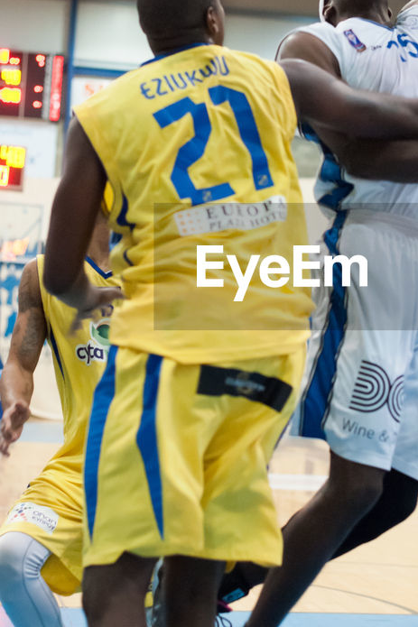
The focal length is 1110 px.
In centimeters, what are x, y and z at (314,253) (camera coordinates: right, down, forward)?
(24, -14, 256)

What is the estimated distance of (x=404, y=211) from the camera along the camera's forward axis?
257 cm

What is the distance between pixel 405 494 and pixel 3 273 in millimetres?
12504

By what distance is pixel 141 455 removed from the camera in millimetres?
1750

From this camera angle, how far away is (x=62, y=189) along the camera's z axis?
1.87m

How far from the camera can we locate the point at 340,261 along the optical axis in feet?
8.44

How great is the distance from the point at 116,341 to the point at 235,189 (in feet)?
1.05

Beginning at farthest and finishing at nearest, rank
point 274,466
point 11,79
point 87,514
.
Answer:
point 11,79, point 274,466, point 87,514

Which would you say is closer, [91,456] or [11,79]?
[91,456]

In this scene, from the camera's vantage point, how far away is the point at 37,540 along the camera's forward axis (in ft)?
7.95

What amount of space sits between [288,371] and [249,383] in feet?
0.28

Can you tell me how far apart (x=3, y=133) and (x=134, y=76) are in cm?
1745

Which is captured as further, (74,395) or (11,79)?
(11,79)

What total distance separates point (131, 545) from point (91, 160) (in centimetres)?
63

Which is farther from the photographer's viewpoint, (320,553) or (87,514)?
(320,553)

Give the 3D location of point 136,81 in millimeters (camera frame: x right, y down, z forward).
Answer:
(-122, -393, 1884)

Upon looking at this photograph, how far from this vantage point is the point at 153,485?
1727 mm

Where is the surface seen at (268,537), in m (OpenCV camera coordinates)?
(0.10, 0.36, 1.83)

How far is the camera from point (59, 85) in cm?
1884

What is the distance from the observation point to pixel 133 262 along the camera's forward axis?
6.28 ft

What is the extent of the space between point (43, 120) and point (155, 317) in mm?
17375

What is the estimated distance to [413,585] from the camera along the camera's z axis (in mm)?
4963

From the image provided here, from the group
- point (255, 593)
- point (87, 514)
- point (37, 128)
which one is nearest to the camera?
point (87, 514)
